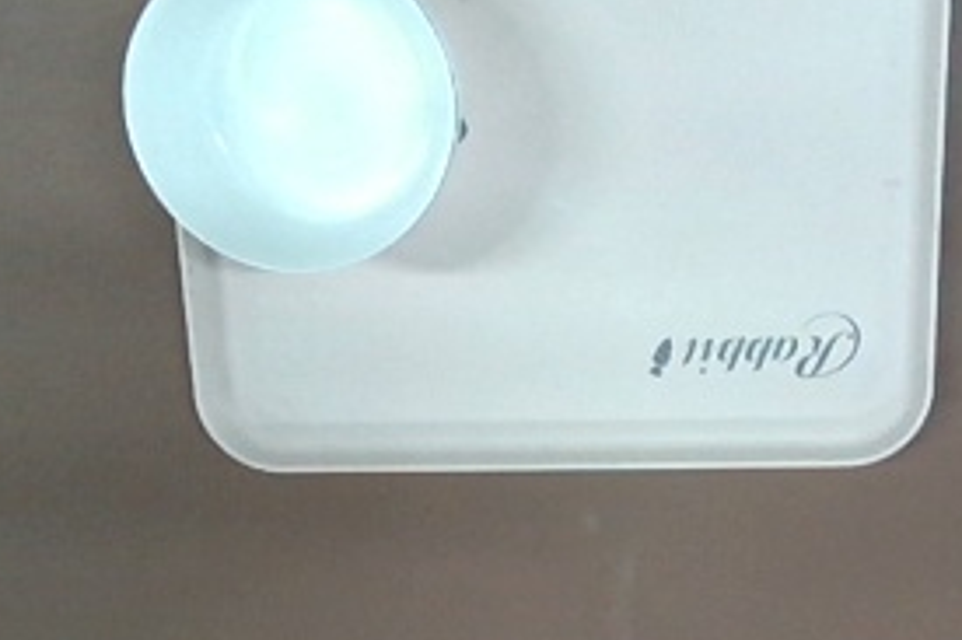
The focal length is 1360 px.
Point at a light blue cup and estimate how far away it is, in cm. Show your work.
Location: (292, 106)
Edge pixels: (124, 103), (456, 103)
Size in pixels = 456 - 124 = 332 px
True size: about 11.9 cm
Distance from the camera = focal length * true size / size in pixels = 1360 * 11.9 / 332 = 48.7 cm
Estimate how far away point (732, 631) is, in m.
0.599
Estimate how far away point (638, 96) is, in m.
0.535
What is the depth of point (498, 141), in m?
0.540
